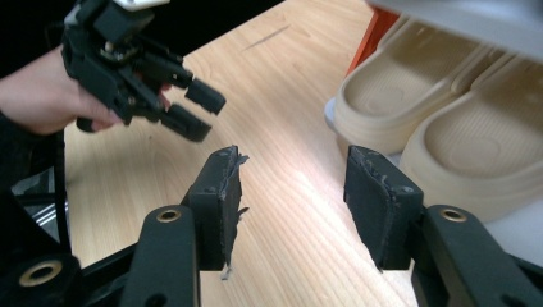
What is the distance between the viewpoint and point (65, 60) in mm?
223

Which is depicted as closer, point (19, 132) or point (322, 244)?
point (322, 244)

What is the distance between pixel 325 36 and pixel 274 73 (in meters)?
0.101

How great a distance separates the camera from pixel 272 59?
0.414m

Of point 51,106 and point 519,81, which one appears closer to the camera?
point 519,81

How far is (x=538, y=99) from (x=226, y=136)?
11.75 inches

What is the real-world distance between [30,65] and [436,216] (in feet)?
1.072

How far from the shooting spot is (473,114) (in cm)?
22.4

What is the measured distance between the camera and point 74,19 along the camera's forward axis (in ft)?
0.708

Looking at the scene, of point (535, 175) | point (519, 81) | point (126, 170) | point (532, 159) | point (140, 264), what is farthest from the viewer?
point (126, 170)

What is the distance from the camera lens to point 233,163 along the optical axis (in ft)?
0.307

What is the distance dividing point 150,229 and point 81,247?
1.031 ft

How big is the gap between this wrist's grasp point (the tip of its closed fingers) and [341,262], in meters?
0.155

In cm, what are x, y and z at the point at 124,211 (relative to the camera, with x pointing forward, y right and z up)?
(31.9, -16.8, -6.7)

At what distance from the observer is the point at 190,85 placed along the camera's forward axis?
28.3cm

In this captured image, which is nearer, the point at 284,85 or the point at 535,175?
the point at 535,175

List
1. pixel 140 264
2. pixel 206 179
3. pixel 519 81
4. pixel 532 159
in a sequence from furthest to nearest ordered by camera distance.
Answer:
pixel 519 81
pixel 532 159
pixel 206 179
pixel 140 264

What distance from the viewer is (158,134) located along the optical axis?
0.379 metres

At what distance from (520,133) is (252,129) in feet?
0.824

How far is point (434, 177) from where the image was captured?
195 millimetres

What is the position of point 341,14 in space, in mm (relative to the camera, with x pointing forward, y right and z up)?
(435, 112, 220)

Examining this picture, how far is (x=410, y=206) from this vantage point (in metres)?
0.073

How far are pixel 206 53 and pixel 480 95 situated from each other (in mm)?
389

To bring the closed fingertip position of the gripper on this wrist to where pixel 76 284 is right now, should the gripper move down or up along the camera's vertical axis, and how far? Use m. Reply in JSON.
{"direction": "down", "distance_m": 0.018}

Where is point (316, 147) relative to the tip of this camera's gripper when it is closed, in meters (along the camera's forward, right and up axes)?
(0.192, 0.042, 0.015)

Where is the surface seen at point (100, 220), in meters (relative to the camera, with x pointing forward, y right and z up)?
(0.321, -0.197, -0.077)

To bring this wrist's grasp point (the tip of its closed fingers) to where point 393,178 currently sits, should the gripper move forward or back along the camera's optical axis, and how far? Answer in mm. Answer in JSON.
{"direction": "back", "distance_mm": 32}
